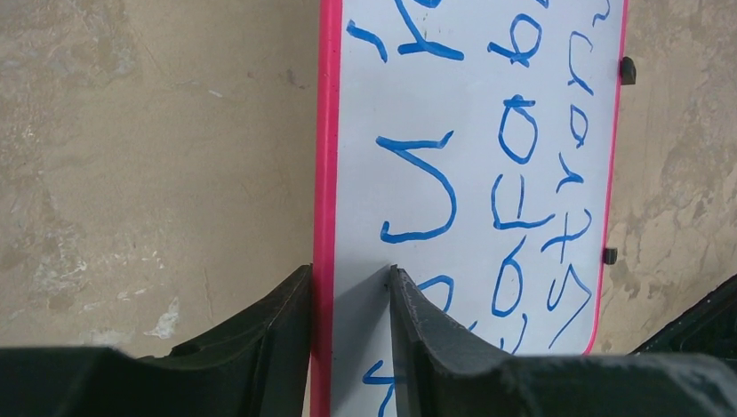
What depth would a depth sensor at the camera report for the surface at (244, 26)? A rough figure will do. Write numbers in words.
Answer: twenty-six centimetres
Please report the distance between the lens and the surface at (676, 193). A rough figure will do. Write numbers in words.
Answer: thirty-nine centimetres
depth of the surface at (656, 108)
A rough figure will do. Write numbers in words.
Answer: thirty-eight centimetres
